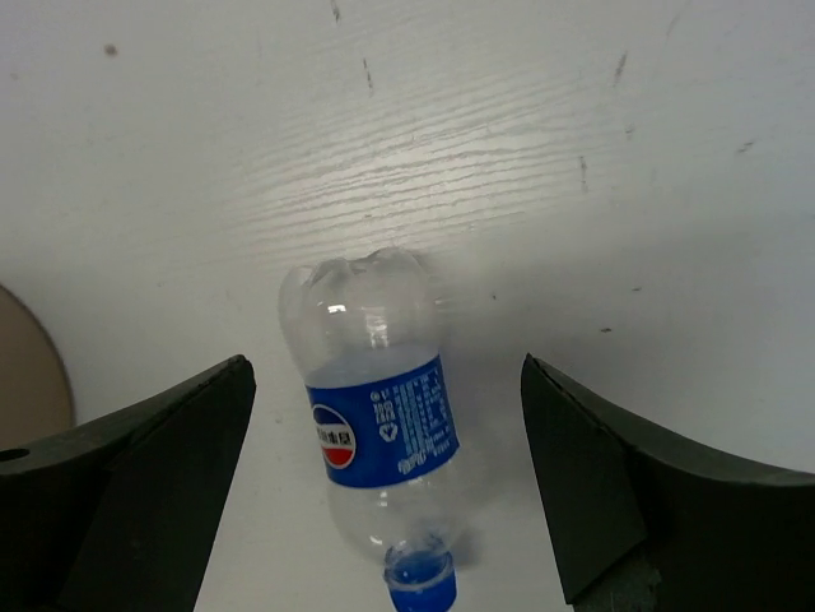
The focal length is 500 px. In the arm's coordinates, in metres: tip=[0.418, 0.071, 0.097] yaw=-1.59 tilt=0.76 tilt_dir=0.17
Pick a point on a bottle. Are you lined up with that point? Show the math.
Bottle: pixel (358, 318)
Spot straight below the gripper: (412, 340)
Offset right in the picture ≈ -0.019 m
Offset up in the picture ≈ 0.010 m
Picture right, in the arm's axes = (cos(yaw), sin(yaw)) = (cos(-1.59), sin(-1.59)) = (-0.019, -1.000)
Picture up, in the arm's axes = (-sin(yaw), cos(yaw)) = (1.000, -0.019)
Move = offset right × picture right + offset up × picture up = -0.019 × (-0.019, -1.000) + 0.010 × (1.000, -0.019) = (0.010, 0.019) m
Target = tip + move = (0.418, 0.071) + (0.010, 0.019) = (0.428, 0.090) m
Distance to move = √(0.010² + 0.019²) = 0.021 m
Lined up (within 0.02 m)? 0.021 ≥ 0.02, so no
